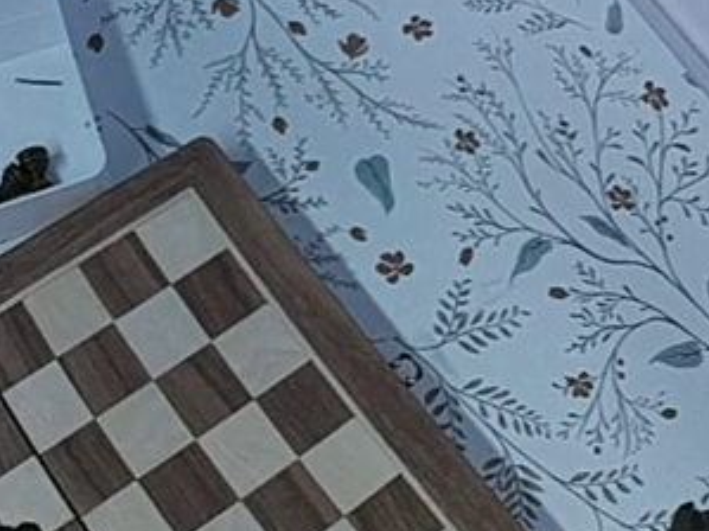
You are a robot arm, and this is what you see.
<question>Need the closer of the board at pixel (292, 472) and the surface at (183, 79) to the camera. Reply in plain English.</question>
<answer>The board at pixel (292, 472) is closer.</answer>
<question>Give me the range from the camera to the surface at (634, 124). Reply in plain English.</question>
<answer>The depth is 437 mm.</answer>
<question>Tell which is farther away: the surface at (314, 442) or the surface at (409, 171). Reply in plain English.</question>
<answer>The surface at (409, 171).</answer>
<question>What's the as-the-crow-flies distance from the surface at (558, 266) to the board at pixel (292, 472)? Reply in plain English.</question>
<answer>~170 mm</answer>
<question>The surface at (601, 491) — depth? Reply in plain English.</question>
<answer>Somewhere near 365 mm.</answer>
